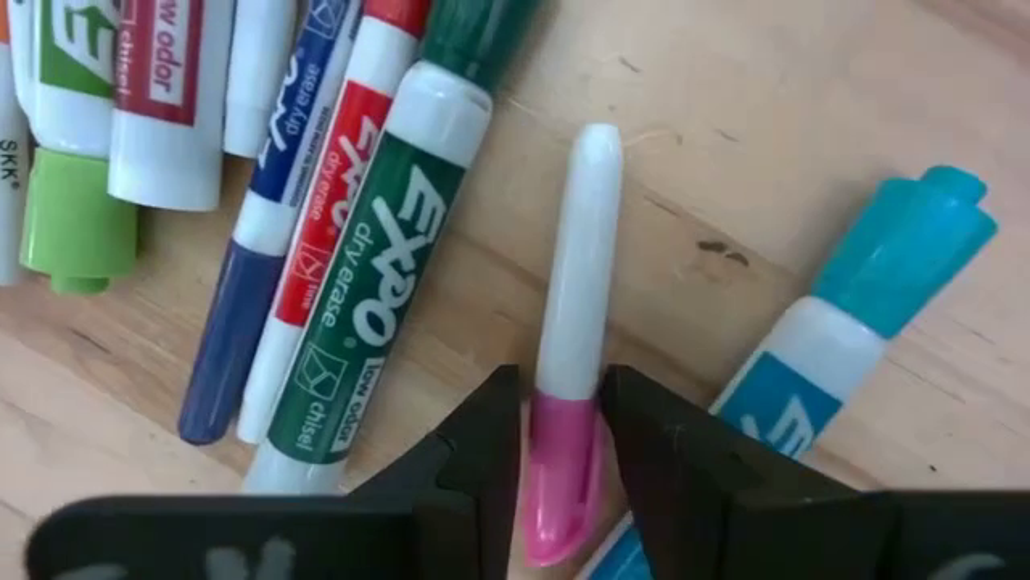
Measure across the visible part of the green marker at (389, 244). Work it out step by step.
Actual size ≈ 1.6 cm
Edges: (345, 227), (427, 260)
Size in pixels = sqrt((427 - 345)^2 + (260 - 227)^2) = 88 px
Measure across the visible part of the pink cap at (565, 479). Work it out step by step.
Actual size ≈ 1.4 cm
Edges: (529, 477), (599, 482)
Size in pixels = sqrt((599 - 529)^2 + (482 - 477)^2) = 70 px
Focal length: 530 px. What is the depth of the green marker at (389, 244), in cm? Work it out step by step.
Depth = focal length * actual size / size in pixels = 530 * 1.6 / 88 = 9.6 cm
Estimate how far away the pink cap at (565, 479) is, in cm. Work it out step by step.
Depth = focal length * actual size / size in pixels = 530 * 1.4 / 70 = 10.6 cm
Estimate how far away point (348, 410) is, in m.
0.100
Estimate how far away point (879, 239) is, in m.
0.084
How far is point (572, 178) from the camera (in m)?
0.096
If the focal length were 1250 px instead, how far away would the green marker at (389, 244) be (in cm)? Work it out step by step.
Depth = focal length * actual size / size in pixels = 1250 * 1.6 / 88 = 22.7 cm
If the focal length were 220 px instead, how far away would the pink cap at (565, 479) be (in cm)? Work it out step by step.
Depth = focal length * actual size / size in pixels = 220 * 1.4 / 70 = 4.4 cm
